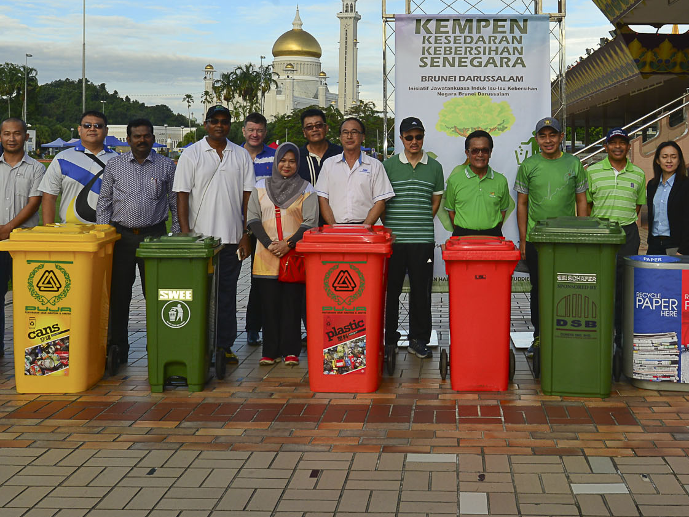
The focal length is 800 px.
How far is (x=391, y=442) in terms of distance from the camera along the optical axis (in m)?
4.67

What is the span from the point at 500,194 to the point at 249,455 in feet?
9.11

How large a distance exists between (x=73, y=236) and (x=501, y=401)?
10.1 feet

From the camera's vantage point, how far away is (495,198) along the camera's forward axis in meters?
6.08

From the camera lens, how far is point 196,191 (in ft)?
20.7

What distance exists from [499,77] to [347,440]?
4404 mm

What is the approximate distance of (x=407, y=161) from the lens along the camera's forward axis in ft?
21.0

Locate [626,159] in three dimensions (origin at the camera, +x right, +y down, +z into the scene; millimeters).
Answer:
(2194, -766, 6001)

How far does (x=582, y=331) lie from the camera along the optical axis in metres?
5.25

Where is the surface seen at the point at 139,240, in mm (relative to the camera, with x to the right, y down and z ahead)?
(-1512, -146, 6281)

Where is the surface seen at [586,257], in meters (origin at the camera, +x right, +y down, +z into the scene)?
(1.60, 0.00, 5.16)

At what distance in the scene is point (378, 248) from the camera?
217 inches

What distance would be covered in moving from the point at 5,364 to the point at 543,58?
544 cm

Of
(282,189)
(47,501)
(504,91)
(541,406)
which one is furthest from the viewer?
(504,91)

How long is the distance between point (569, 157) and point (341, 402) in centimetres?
259

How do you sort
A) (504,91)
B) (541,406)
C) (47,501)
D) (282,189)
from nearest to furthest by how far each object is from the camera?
(47,501) → (541,406) → (282,189) → (504,91)

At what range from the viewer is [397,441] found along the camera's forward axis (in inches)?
184

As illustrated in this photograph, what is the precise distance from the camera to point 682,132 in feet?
57.8

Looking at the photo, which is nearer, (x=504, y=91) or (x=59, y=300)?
(x=59, y=300)

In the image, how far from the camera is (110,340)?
6.45m

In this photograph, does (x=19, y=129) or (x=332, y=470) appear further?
(x=19, y=129)

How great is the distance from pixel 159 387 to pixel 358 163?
2141mm

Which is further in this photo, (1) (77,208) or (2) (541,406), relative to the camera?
(1) (77,208)
